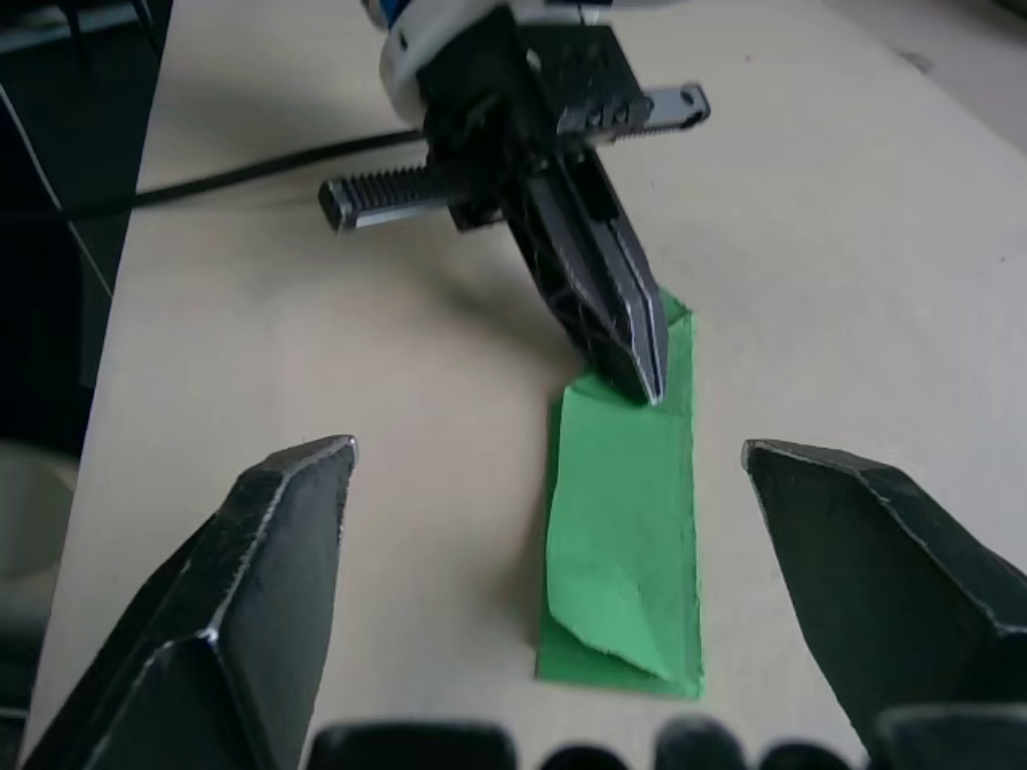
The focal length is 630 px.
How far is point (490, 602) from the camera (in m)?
0.144
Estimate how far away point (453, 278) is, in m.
0.210
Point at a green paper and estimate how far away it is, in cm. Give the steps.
Position in the image: (621, 570)
Endpoints: (550, 488), (693, 496)
Size in pixels = sqrt((693 - 550)**2 + (496 - 488)**2) = 143 px
True size ~ 3.7 cm
Depth = focal length * true size / size in pixels = 630 * 3.7 / 143 = 16.3 cm
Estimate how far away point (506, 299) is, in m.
0.207
